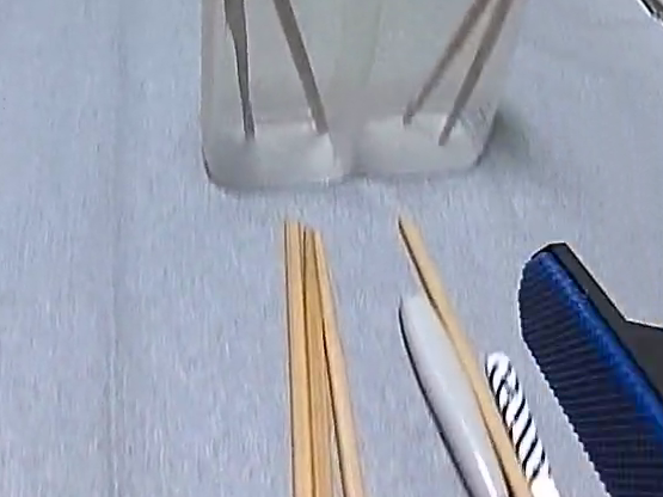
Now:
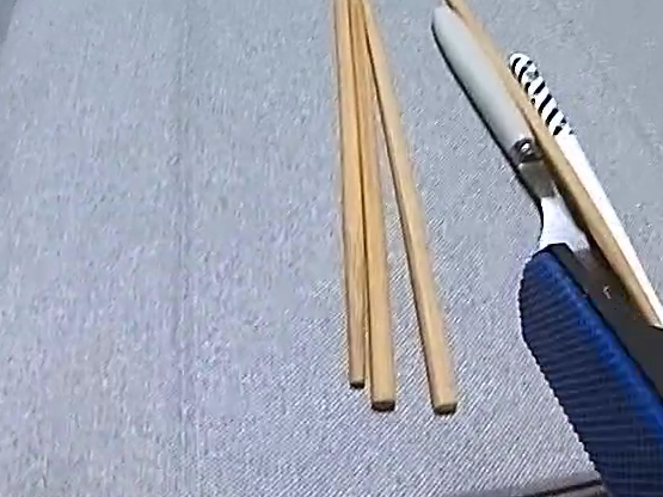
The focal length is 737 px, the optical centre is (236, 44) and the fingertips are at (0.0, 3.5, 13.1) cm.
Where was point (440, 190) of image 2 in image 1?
out of view
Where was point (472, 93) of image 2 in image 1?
[444, 427]
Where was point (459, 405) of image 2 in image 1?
out of view
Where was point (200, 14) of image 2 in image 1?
[129, 307]
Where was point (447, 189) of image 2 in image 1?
out of view
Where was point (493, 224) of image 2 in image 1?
out of view
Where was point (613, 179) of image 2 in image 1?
out of view
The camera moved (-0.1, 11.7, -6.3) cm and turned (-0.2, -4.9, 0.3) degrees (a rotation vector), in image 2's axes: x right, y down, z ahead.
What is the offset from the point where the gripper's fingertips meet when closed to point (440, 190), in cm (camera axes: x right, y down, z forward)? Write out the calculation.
In image 1: out of view, so can't triangulate
Depth ≈ 25.1 cm
Right of the camera ≈ 7.2 cm
Down from the camera ≈ 5.2 cm
Offset = (right, down, depth) - fingertips = (7.2, 5.2, 25.1) - (0.0, 3.5, 13.1) = (7.2, 1.7, 12.0) cm
Would the fingertips close on that exact spot? no
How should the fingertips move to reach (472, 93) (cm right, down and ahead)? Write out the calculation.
In image 1: (444, 427)
Lens distortion: too large to triangulate
Depth ≈ 29.1 cm
Right of the camera ≈ 9.7 cm
Down from the camera ≈ 2.0 cm
Offset = (right, down, depth) - fingertips = (9.7, 2.0, 29.1) - (0.0, 3.5, 13.1) = (9.7, -1.5, 16.0) cm
Would the fingertips close on that exact spot? no
